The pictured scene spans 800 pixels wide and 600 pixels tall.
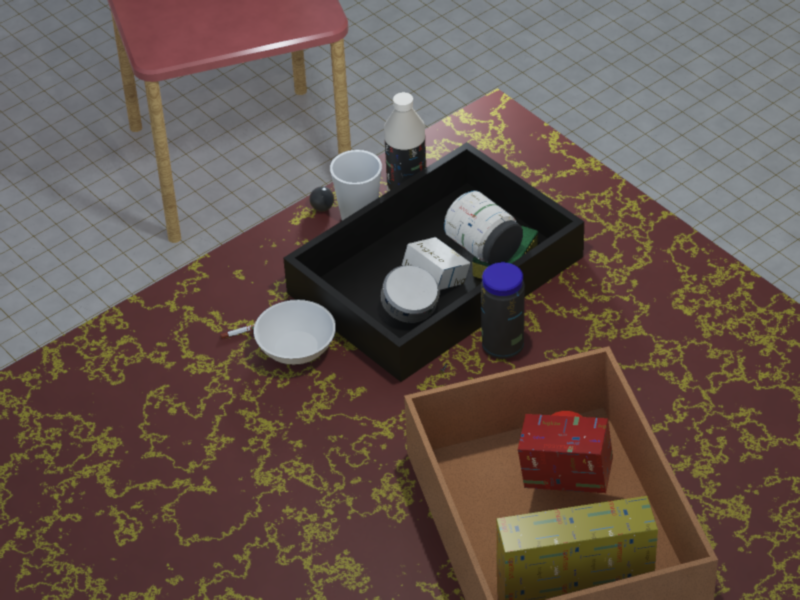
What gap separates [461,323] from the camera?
324.5cm

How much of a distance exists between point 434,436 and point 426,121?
185.9 cm

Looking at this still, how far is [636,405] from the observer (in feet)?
9.855

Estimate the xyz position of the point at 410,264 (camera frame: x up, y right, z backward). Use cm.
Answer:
(5.4, 1.6, -334.1)

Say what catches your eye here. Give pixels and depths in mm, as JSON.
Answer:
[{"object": "bowl", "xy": [294, 331], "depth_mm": 3291}, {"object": "box", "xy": [438, 262], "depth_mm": 3310}]

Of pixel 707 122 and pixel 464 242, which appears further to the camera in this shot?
pixel 707 122

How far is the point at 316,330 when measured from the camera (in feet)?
10.768

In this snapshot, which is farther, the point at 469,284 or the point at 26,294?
the point at 26,294

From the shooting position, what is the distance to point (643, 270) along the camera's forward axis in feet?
11.034

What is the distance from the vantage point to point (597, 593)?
2.784 m

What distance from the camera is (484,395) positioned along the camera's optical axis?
3.068 m

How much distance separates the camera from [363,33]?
5.093 meters

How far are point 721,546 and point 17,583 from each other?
37.59 inches

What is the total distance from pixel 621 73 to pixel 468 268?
1727mm

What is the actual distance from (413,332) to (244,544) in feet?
1.338

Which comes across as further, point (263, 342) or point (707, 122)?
point (707, 122)

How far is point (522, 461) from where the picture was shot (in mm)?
2959

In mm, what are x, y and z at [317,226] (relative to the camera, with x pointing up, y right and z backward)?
(116, -130, -3461)
